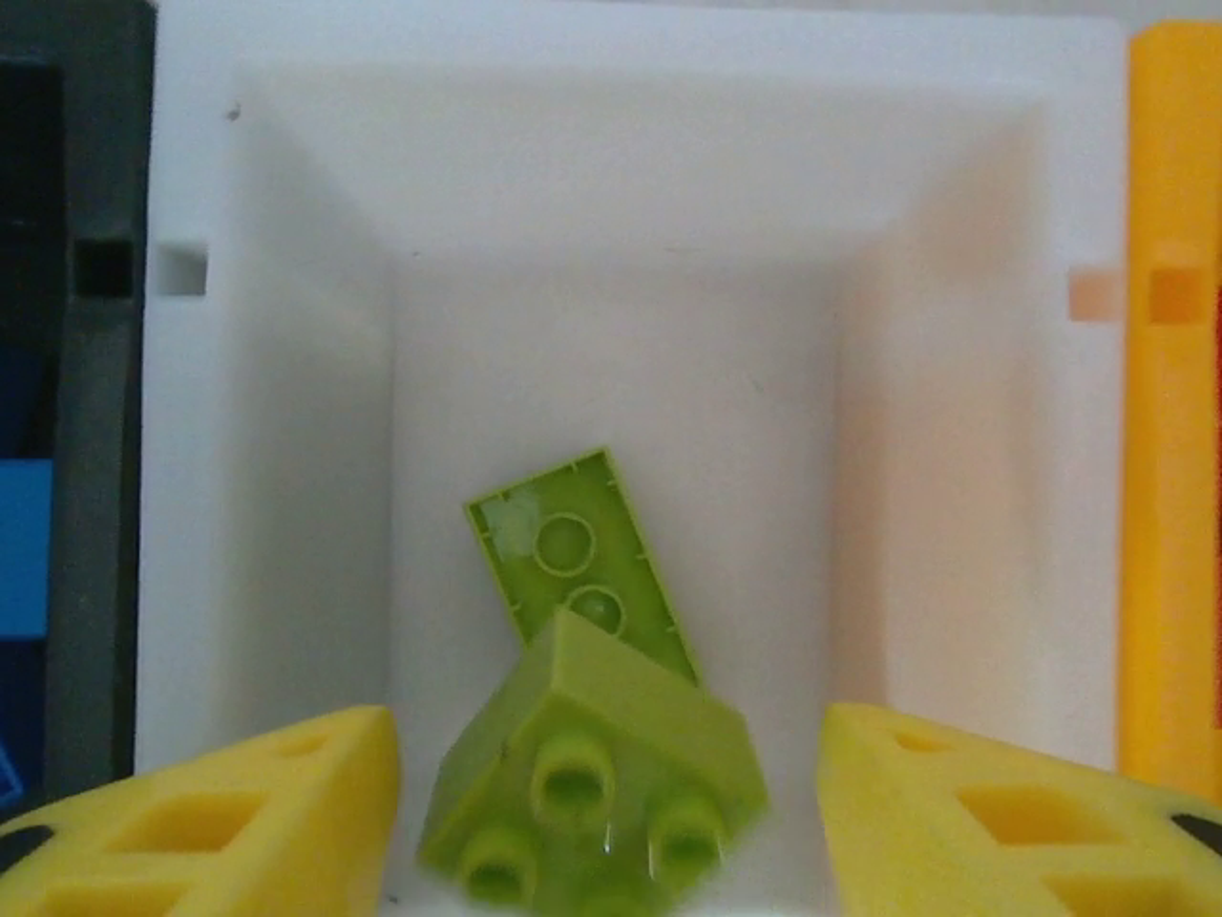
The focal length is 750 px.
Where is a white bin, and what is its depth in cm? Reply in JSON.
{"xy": [289, 193], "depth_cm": 10.7}
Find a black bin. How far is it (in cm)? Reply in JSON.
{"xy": [84, 440], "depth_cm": 9.0}
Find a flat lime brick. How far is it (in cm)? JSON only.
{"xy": [579, 560], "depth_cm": 15.5}
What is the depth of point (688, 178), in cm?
12.3
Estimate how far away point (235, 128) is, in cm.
9.3
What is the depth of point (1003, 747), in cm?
7.6
